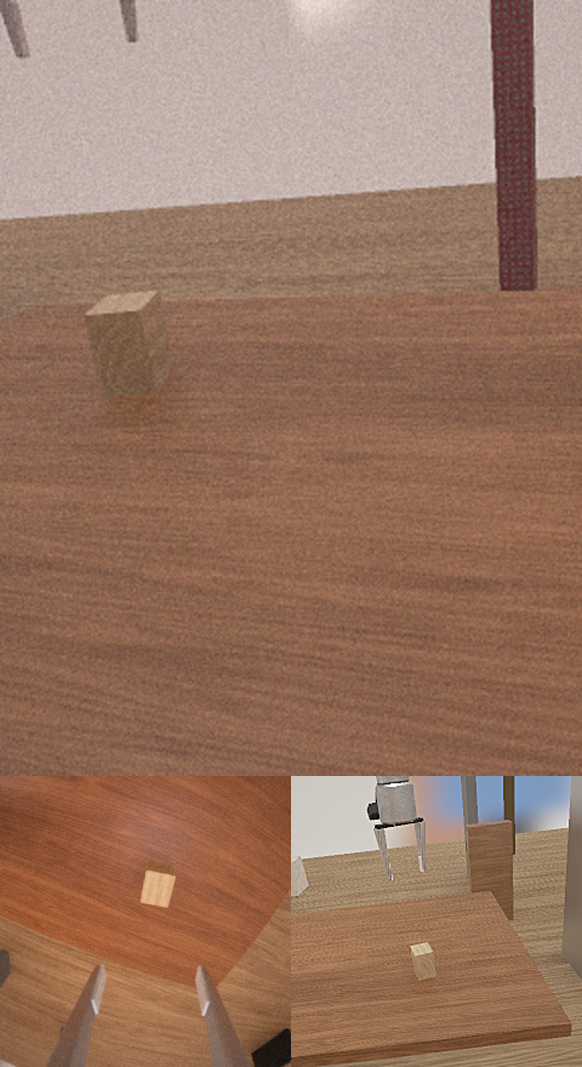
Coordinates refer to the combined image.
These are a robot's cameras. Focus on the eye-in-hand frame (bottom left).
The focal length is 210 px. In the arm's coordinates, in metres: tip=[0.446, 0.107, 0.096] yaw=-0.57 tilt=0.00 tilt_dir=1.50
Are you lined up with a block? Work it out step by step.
Block: pixel (158, 883)
Spot straight below the gripper: (152, 886)
Error right in the image ≈ 0.008 m
Error up in the image ≈ 0.005 m
Image right, in the arm's axes = (cos(yaw), sin(yaw)) = (cos(-0.57), sin(-0.57)) = (0.842, -0.540)
Image up, in the arm's axes = (-sin(yaw), cos(yaw)) = (0.540, 0.842)
Move = error right × image right + error up × image up = 0.008 × (0.842, -0.540) + 0.005 × (0.540, 0.842) = (0.009, 0.000) m
Goal = tip + move = (0.446, 0.107) + (0.009, 0.000) = (0.455, 0.107) m
Distance to move = √(0.009² + 0.000²) = 0.009 m
Lined up (within 0.02 m)? 0.009 < 0.02, so yes
